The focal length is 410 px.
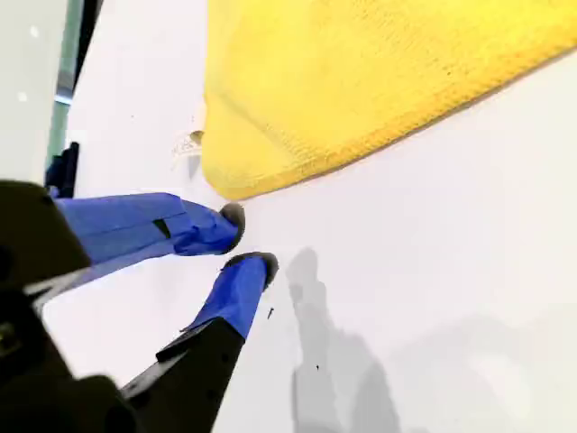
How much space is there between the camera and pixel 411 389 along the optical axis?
115 mm

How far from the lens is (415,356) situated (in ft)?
0.377

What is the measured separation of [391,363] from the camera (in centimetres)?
12.1
